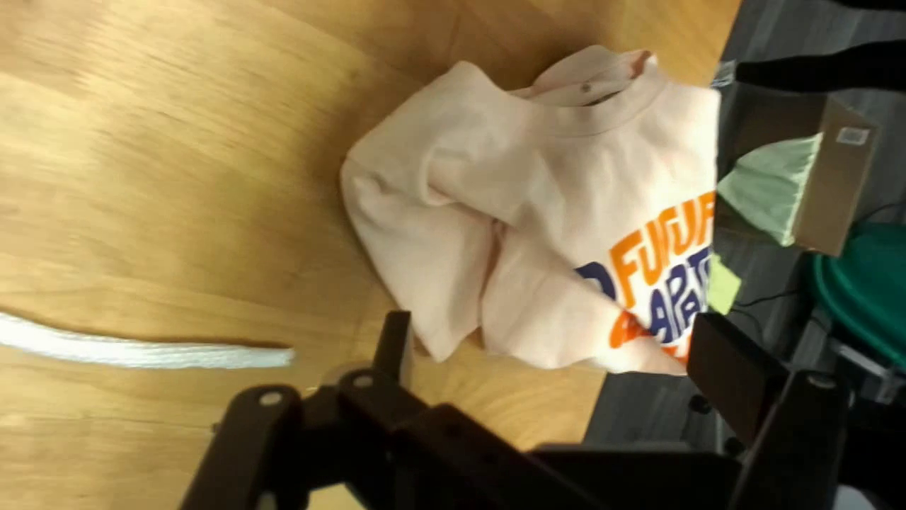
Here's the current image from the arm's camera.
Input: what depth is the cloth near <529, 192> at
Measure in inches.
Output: 11.3
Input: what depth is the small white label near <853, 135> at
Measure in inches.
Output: 67.4
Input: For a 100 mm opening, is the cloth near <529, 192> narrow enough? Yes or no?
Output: No
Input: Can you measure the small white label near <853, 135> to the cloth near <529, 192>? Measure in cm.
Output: 194.5
